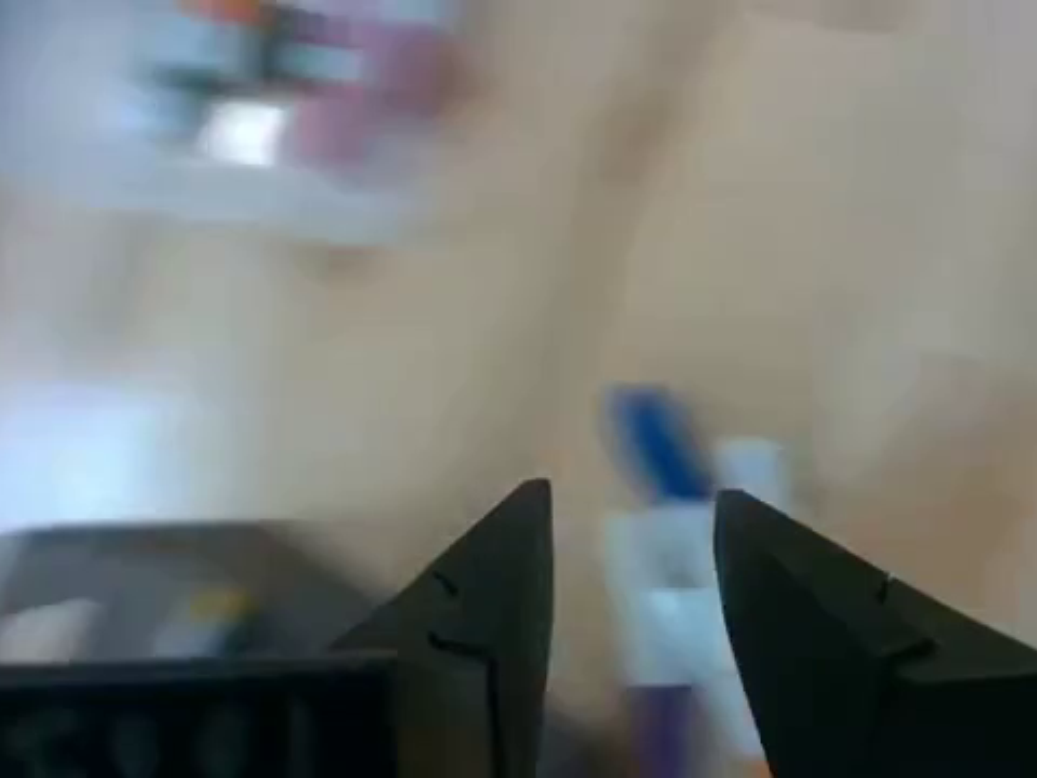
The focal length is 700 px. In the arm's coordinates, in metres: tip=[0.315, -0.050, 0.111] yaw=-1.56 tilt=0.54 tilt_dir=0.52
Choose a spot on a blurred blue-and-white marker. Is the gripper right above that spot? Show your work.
Blurred blue-and-white marker: pixel (662, 467)
Spot straight below the gripper: (711, 497)
Error right in the picture ~ -0.015 m
Error up in the picture ~ 0.009 m
Picture right, in the arm's axes = (cos(yaw), sin(yaw)) = (cos(-1.56), sin(-1.56)) = (0.011, -1.000)
Picture up, in the arm's axes = (-sin(yaw), cos(yaw)) = (1.000, 0.011)
Move = error right * picture right + error up * picture up = -0.015 * (0.011, -1.000) + 0.009 * (1.000, 0.011) = (0.009, 0.015) m
Target = tip + move = (0.315, -0.050) + (0.009, 0.015) = (0.324, -0.035) m
Length of the move = sqrt(0.009**2 + 0.015**2) = 0.017 m
Lined up (within 0.02 m)? 0.017 < 0.02, so yes
